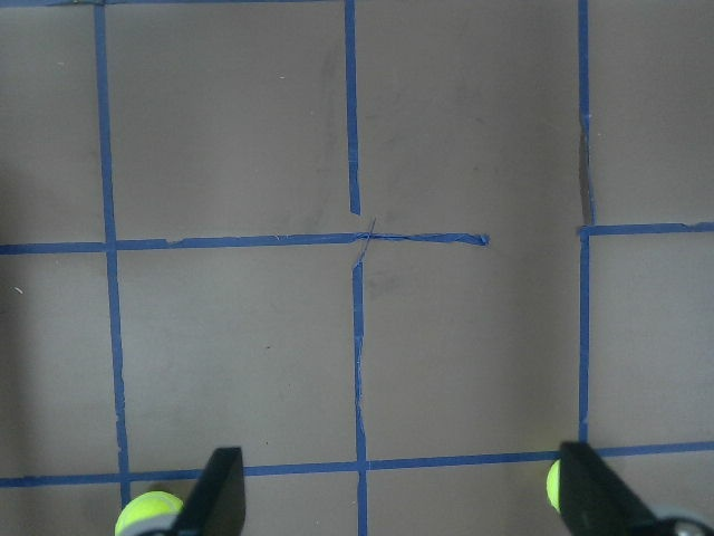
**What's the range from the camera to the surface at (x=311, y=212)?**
52.3 centimeters

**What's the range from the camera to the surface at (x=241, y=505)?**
14.3 centimeters

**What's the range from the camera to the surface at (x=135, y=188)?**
51.3 centimeters

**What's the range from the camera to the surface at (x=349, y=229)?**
52.6 centimeters

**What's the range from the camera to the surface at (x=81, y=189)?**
51.0 centimeters

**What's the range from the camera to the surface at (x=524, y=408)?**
54.9 centimeters

